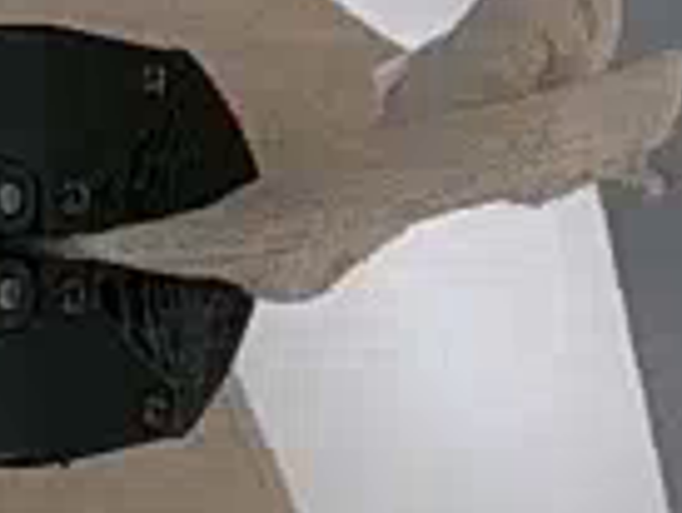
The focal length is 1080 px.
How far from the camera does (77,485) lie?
44.1 cm

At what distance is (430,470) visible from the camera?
1.852 ft

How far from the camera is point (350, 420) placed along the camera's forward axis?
527 millimetres

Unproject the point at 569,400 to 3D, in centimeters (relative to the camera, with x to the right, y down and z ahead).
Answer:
(13.4, 8.5, 62.5)

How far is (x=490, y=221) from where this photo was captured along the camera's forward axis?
56.0cm

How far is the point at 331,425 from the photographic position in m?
0.52

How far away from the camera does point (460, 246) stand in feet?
1.81

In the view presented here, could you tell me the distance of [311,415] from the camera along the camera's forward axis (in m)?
0.51

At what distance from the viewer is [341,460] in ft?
1.73

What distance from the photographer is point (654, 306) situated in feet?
6.75
